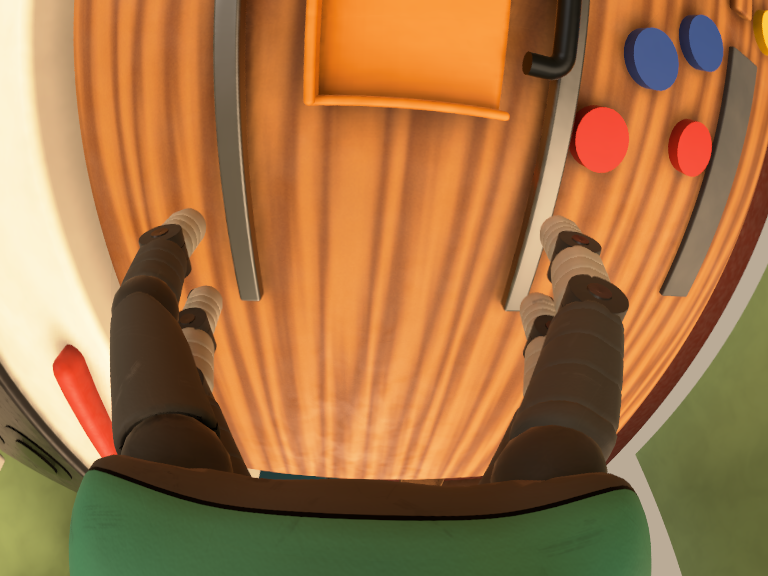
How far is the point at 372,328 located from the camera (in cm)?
32.0

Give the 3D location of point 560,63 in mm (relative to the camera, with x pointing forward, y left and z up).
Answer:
(160, -107, 136)

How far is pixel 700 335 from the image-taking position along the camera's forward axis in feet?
5.345

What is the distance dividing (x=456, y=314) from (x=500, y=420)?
0.200m

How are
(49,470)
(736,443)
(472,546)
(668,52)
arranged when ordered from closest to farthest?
(472,546) → (668,52) → (49,470) → (736,443)

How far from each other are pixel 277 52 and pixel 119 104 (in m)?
0.141

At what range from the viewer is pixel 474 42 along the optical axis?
0.169m

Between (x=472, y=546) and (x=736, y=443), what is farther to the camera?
(x=736, y=443)

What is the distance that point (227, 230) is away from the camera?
24.6 centimetres

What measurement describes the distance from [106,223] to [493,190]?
0.344 metres

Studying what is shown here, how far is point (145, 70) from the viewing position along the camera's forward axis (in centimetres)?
18.2

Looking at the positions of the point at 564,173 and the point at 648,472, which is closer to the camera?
the point at 564,173

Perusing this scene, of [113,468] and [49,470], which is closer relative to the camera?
[113,468]

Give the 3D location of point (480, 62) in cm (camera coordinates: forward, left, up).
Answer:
(17.6, -5.9, 13.8)

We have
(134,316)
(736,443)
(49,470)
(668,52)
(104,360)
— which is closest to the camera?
(134,316)

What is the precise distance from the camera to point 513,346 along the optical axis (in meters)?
0.338

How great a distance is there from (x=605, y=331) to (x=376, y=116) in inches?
8.09

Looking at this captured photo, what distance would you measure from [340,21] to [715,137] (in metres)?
0.345

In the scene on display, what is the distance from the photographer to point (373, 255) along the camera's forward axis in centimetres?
27.7

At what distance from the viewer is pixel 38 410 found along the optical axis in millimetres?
469

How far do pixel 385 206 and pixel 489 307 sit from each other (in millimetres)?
135

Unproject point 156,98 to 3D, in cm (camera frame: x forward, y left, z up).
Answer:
(19.6, 17.2, 14.3)

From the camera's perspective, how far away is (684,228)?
25.9 centimetres
